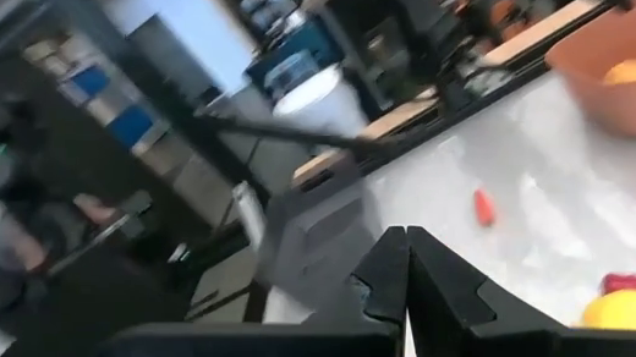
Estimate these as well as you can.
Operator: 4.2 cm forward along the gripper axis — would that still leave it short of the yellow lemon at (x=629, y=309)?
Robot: yes
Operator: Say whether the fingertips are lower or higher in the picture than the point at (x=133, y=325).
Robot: higher
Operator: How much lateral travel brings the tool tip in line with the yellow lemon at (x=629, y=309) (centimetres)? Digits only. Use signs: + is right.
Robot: 15.0
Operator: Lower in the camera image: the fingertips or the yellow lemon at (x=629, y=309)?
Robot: the yellow lemon at (x=629, y=309)
